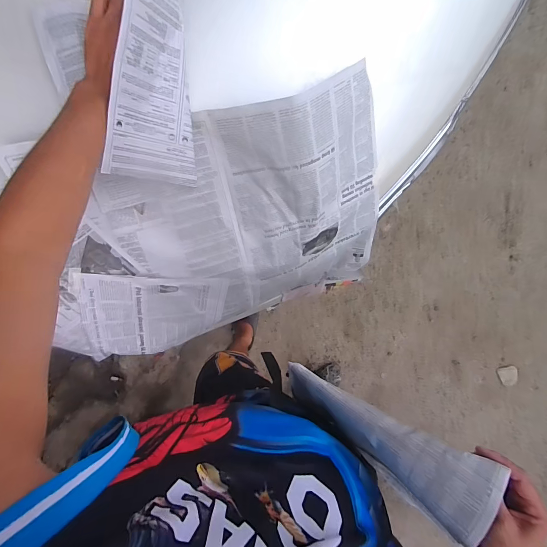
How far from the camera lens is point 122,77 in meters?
0.39

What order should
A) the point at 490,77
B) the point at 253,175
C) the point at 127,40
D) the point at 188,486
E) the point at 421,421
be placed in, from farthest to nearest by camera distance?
the point at 421,421
the point at 490,77
the point at 253,175
the point at 127,40
the point at 188,486

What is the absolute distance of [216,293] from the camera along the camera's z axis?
64.2cm

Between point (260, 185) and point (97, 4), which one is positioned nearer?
point (97, 4)

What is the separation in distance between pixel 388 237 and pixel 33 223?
1253 mm

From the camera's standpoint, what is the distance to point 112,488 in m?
0.20

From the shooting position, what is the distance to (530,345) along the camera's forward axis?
4.588 feet

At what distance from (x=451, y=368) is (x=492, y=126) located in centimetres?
100.4

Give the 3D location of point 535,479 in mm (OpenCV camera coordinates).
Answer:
(1204, 944, 1497)

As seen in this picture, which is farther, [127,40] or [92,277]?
[92,277]

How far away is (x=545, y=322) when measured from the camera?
1.41 m

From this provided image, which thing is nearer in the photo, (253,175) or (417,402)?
(253,175)

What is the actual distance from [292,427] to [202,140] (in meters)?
0.45

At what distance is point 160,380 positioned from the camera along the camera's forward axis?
137.8 centimetres

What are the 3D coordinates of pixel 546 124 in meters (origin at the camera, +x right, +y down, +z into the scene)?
(1.081, -0.594, 1.287)

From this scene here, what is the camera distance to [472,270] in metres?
1.39

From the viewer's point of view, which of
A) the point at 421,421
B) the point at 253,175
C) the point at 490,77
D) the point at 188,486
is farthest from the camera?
the point at 421,421

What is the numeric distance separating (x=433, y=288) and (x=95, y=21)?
1401mm

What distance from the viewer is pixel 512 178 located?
1.30 metres

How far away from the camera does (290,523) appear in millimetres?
309

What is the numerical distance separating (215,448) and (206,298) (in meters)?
0.35

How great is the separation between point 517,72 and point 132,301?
1.57 meters

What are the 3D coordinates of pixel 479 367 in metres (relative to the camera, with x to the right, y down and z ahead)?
(0.892, 0.407, 1.405)
